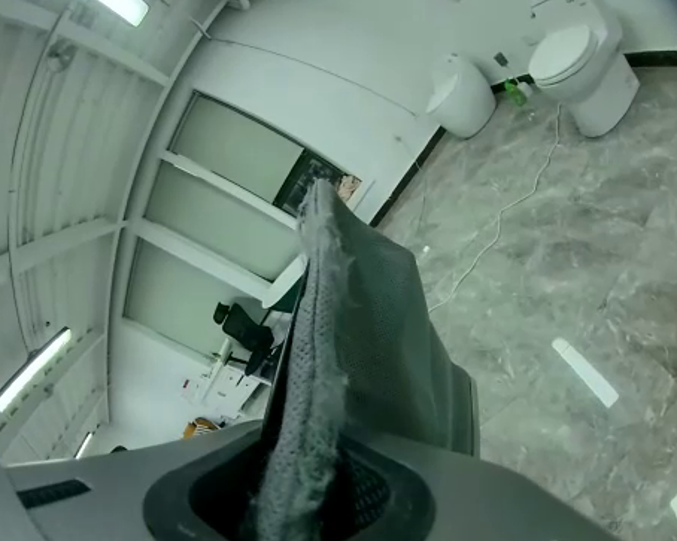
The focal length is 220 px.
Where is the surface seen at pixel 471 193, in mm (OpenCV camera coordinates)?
(951, -562, 1536)

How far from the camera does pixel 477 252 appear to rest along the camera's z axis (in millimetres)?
1235

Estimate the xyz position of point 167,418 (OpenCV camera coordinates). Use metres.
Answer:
(-3.449, 2.996, 3.135)

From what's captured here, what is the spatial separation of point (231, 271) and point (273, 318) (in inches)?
34.03

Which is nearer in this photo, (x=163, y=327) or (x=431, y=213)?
(x=431, y=213)

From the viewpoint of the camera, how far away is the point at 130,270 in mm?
2354

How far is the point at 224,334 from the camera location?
9.713 ft

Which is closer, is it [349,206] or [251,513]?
[251,513]

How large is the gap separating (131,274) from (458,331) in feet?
12.399

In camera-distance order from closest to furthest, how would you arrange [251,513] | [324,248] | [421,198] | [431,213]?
1. [251,513]
2. [324,248]
3. [431,213]
4. [421,198]

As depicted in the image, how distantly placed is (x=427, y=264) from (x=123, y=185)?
311.8cm

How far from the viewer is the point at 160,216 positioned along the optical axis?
7.590 ft

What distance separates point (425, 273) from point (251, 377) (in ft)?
8.162

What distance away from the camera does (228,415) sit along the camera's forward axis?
9.202 feet

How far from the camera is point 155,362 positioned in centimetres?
272.6

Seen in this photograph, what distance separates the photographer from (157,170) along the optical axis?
6.850 feet

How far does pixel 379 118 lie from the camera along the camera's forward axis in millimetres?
2270

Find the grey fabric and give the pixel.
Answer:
[310, 374]
